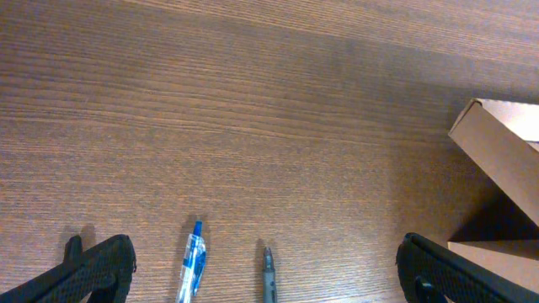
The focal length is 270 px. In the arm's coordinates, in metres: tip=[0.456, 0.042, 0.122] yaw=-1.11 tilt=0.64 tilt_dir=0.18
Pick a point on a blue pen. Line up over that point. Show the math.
Blue pen: pixel (195, 249)
Spot straight below the gripper: (236, 217)
Offset right in the picture ≈ -0.031 m
Offset up in the picture ≈ -0.022 m
Picture right, in the arm's axes = (cos(yaw), sin(yaw)) = (cos(-1.11), sin(-1.11)) = (0.445, -0.896)
Picture up, in the arm's axes = (-sin(yaw), cos(yaw)) = (0.896, 0.445)
Move = offset right × picture right + offset up × picture up = -0.031 × (0.445, -0.896) + (-0.022) × (0.896, 0.445) = (-0.034, 0.018) m
Target = tip + move = (0.456, 0.042) + (-0.034, 0.018) = (0.422, 0.060) m
Distance to move = √((-0.034)² + 0.018²) = 0.038 m
Lined up to begin with (within 0.02 m)? 0.038 ≥ 0.02, so no
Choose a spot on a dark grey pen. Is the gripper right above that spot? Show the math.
Dark grey pen: pixel (270, 285)
Spot straight below the gripper: (236, 217)
Offset right in the picture ≈ 0.027 m
Offset up in the picture ≈ -0.053 m
Picture right, in the arm's axes = (cos(yaw), sin(yaw)) = (cos(-1.11), sin(-1.11)) = (0.445, -0.896)
Picture up, in the arm's axes = (-sin(yaw), cos(yaw)) = (0.896, 0.445)
Move = offset right × picture right + offset up × picture up = 0.027 × (0.445, -0.896) + (-0.053) × (0.896, 0.445) = (-0.035, -0.048) m
Target = tip + move = (0.456, 0.042) + (-0.035, -0.048) = (0.421, -0.006) m
Distance to move = √((-0.035)² + (-0.048)²) = 0.059 m
Lined up (within 0.02 m)? 0.059 ≥ 0.02, so no
